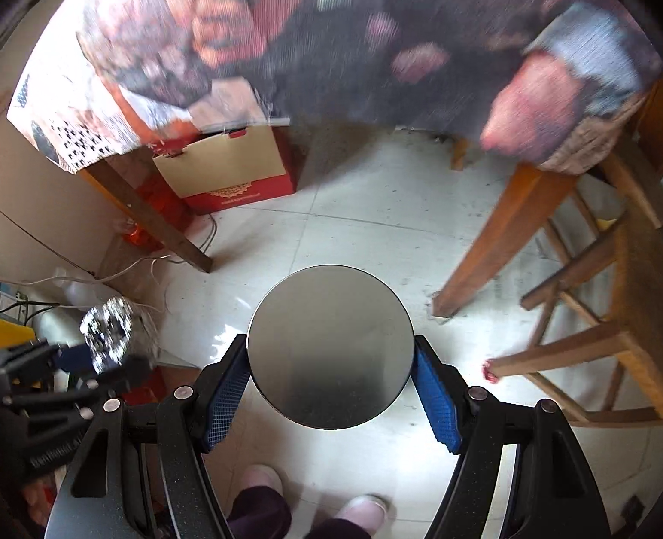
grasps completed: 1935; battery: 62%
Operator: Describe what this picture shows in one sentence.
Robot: A black gripper with blue pads holds a round, flat grey disc above a pale tiled floor, with a cloth-covered table, a wooden chair, a cardboard box and someone's feet around it.
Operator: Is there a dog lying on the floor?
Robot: No, there is no dog in view.
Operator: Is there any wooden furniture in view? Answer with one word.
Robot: Yes
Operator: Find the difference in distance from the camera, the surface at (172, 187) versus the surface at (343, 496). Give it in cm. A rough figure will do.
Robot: 23
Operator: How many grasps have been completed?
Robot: 1935 grasps
